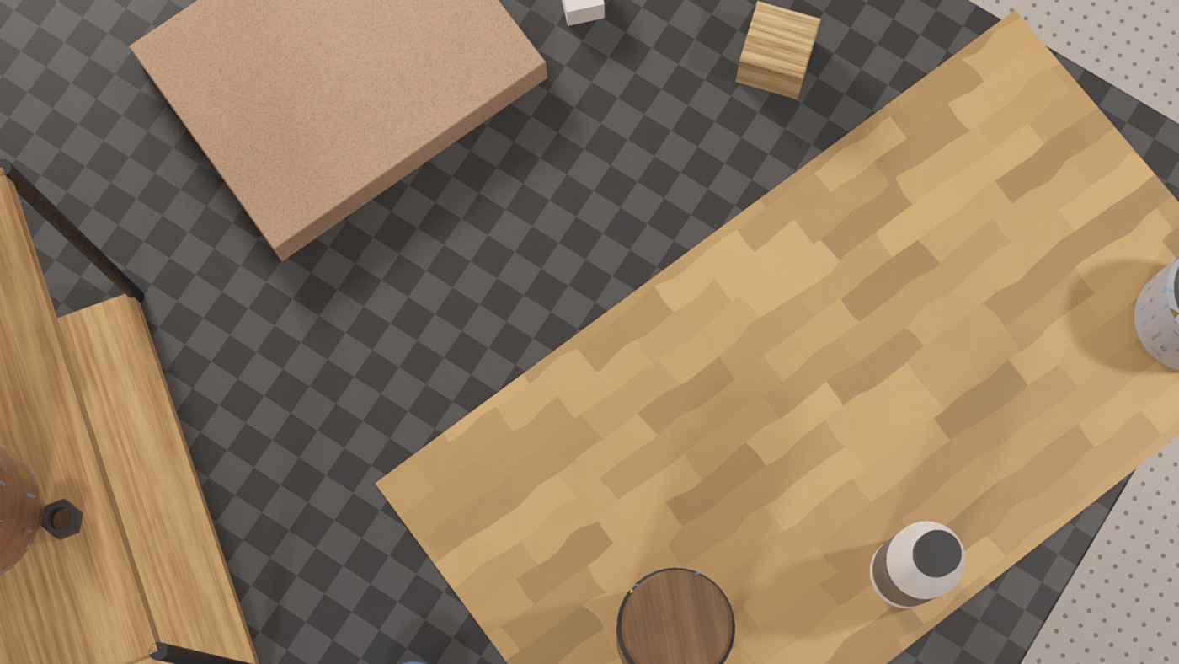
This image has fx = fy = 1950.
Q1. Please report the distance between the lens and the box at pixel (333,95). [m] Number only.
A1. 1.44

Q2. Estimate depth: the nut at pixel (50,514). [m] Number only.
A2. 1.08

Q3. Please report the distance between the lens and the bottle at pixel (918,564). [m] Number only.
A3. 1.26

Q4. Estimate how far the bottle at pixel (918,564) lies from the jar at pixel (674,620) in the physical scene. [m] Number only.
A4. 0.16

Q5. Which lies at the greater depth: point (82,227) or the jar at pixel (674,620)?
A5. point (82,227)

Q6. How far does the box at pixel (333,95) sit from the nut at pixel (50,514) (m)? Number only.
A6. 0.47

